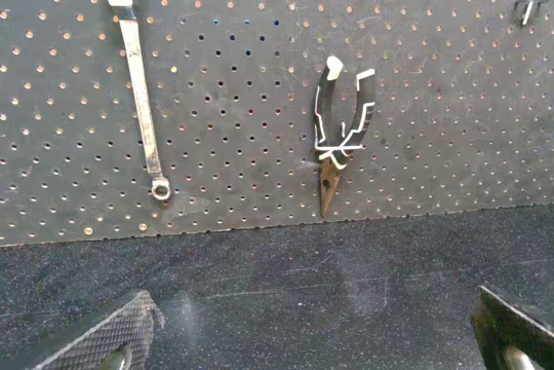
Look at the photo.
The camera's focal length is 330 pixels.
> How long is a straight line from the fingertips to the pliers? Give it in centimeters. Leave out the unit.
23.6
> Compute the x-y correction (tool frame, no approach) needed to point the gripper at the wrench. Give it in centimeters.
left 15.5, then up 1.1
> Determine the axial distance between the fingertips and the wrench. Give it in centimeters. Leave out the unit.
20.8
